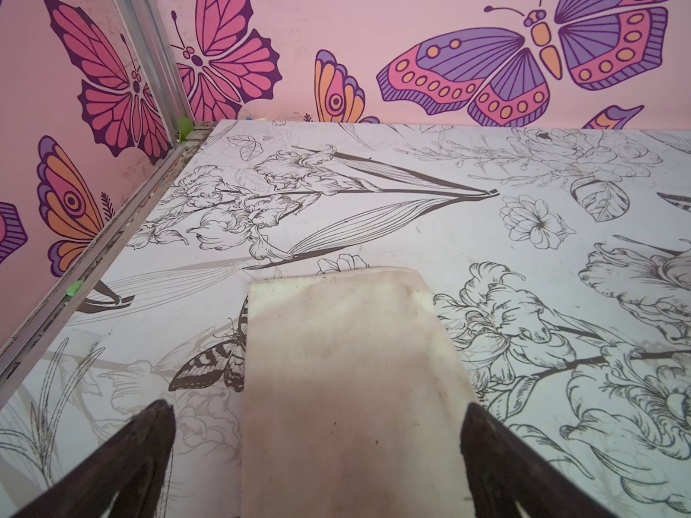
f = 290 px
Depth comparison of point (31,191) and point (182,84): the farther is point (182,84).
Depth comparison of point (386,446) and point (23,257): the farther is point (23,257).
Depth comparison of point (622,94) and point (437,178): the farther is point (622,94).
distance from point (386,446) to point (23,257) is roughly 33.1 cm
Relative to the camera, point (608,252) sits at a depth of 25.0 cm.
